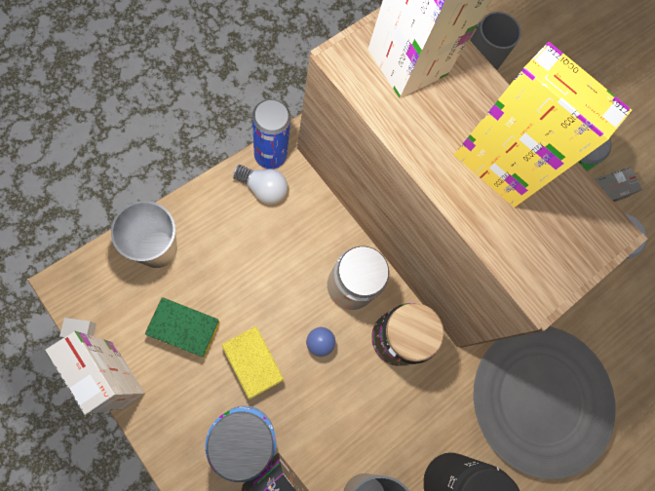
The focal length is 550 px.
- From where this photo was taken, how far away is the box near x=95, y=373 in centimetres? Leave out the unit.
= 61.8
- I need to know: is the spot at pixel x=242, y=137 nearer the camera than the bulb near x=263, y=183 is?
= no
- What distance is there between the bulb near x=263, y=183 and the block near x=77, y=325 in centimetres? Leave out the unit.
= 32.7
